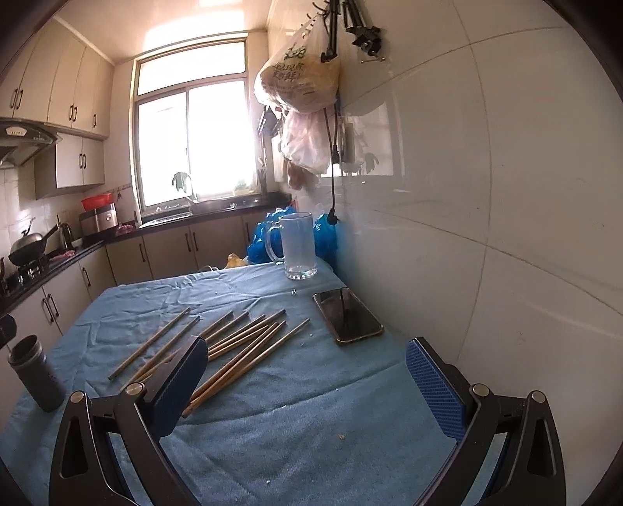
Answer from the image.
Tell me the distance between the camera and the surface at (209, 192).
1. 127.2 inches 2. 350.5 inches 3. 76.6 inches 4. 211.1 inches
3. 76.6 inches
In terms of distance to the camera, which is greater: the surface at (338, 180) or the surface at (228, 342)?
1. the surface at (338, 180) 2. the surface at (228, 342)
1. the surface at (338, 180)
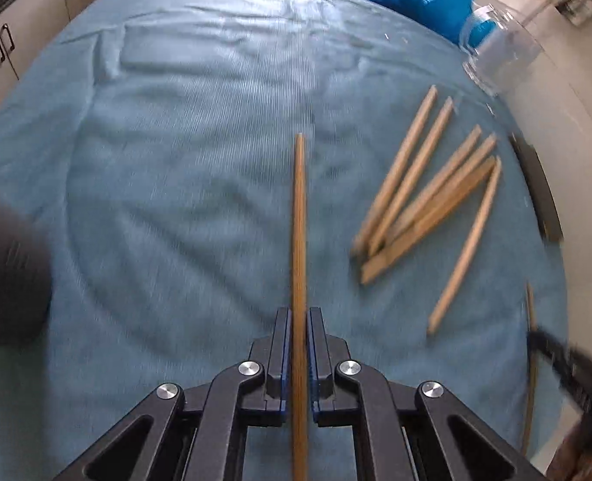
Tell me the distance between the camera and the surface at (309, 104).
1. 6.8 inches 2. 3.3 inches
1. 6.8 inches
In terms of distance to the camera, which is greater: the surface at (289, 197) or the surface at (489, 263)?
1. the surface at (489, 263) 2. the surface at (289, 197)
1. the surface at (489, 263)
